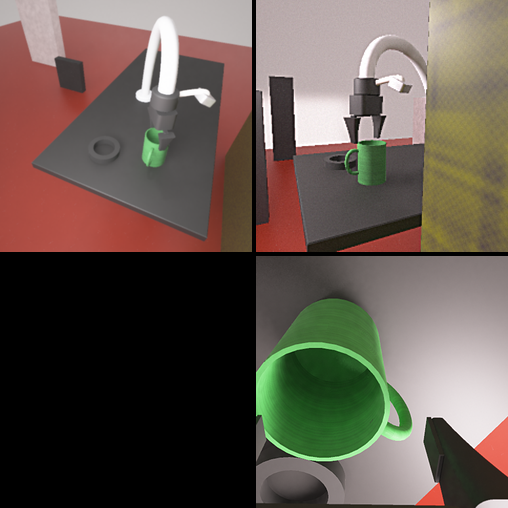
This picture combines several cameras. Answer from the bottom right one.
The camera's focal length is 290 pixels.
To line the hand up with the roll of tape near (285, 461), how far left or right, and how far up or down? Left: 2.7 in, then down: 4.4 in.
